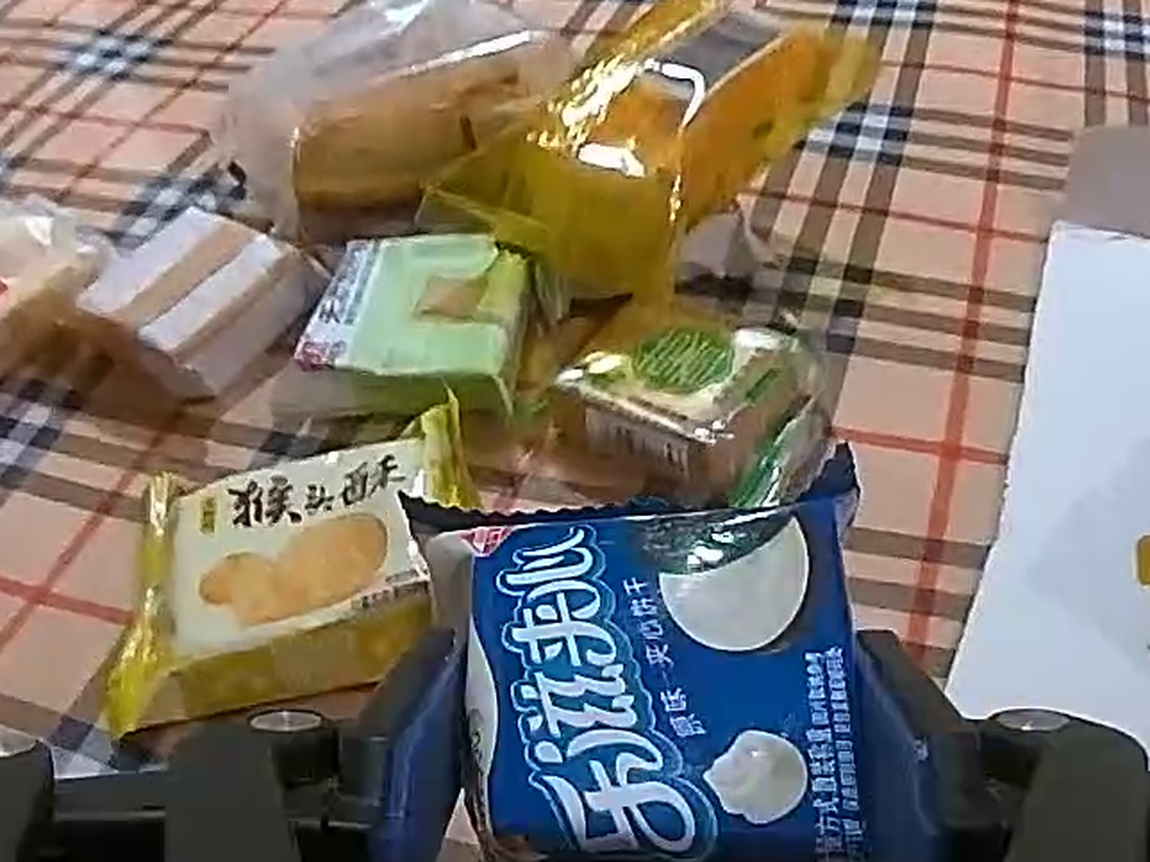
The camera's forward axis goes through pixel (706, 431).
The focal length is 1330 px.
where is the blue pack relative to the camera? answer as x, y, z in inches, using x forward, y left, z up.

(4.8, -0.1, -1.5)

Compute the position of the yellow biscuit packet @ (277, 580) relative to the camera in inches. Axis convention: x forward, y left, z up.

(10.1, 3.0, -2.0)

